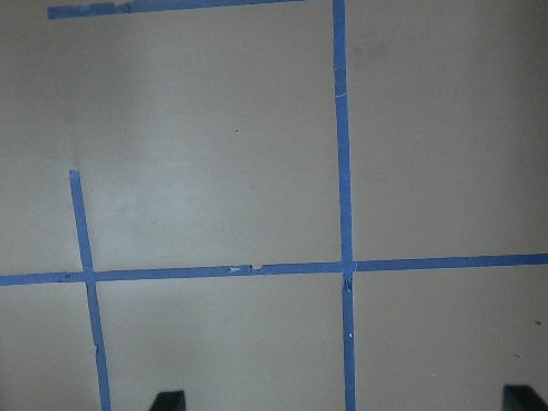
Question: How far does point (101, 173) sit from point (296, 347)? (Unit: centimeters) Tell me briefly.
Answer: About 24.6 cm.

Question: For this image, determine the depth of point (41, 236). (Unit: centimeters) Tell me briefly.
Answer: The camera is 50.4 cm from point (41, 236).

Question: What distance is there between point (155, 152) and point (416, 13)? (Unit: centimeters) Tell me briefly.
Answer: ~25.6 cm

Question: Let me check the distance from point (205, 54) to point (41, 236). (Unit: centimeters) Tell me briefly.
Answer: Approximately 23.2 cm.

Question: How far is point (205, 54) from me, looking through this camera? (Unit: centimeters) Tell me briefly.
Answer: Roughly 45.4 cm from the viewpoint.

Question: From where this photo was taken, how far away is point (296, 347)? (Unit: centimeters) Tell me briefly.
Answer: Around 50.1 cm.

Question: camera to point (318, 147) distance pls
(Unit: centimeters) Tell me briefly.
Answer: That's 46.0 cm.

Question: Can you tell how far point (416, 13) is from the camera? (Unit: centimeters) Tell me briefly.
Answer: It's roughly 42.9 cm from the lens.

